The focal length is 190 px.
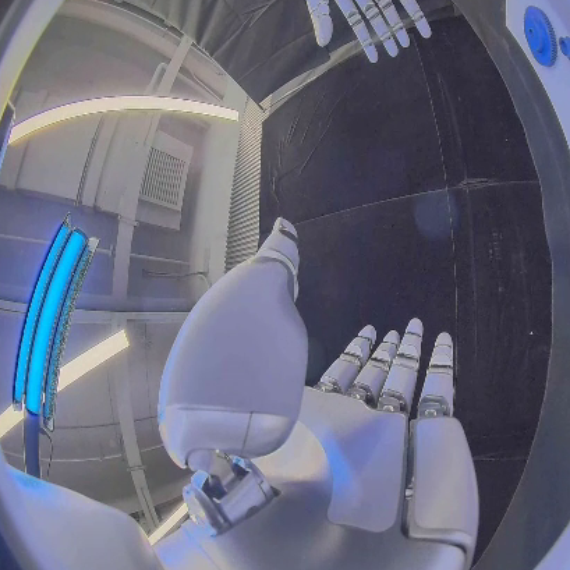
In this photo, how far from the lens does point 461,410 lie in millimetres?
388

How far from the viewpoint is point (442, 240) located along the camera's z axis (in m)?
0.487

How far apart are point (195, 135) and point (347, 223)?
2.176m

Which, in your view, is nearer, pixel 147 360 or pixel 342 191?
pixel 342 191

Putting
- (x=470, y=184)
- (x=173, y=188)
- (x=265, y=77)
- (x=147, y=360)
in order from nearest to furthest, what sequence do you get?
(x=470, y=184) → (x=265, y=77) → (x=147, y=360) → (x=173, y=188)

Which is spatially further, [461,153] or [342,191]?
[342,191]

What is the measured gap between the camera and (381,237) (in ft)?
2.157

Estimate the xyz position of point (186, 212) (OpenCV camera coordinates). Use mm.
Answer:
(-1125, -642, 1944)

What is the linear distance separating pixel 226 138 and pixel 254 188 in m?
0.920

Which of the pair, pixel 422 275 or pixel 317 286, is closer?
pixel 422 275

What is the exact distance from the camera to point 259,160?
51.51 inches

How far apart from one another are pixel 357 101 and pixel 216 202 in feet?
4.844

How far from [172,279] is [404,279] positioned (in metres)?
2.102

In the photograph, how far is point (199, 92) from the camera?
1865 millimetres

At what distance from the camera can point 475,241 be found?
0.399 metres

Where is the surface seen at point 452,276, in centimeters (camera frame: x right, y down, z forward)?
(53.8, -2.1, 46.1)

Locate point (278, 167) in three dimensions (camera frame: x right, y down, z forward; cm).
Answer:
(-5.5, -59.8, 112.9)

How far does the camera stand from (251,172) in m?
1.387

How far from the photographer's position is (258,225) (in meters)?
1.270

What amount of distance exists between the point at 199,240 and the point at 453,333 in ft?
6.893

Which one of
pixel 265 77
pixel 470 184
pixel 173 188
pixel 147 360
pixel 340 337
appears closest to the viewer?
pixel 470 184

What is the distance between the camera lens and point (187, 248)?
196.1 centimetres

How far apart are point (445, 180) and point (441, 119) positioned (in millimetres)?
215
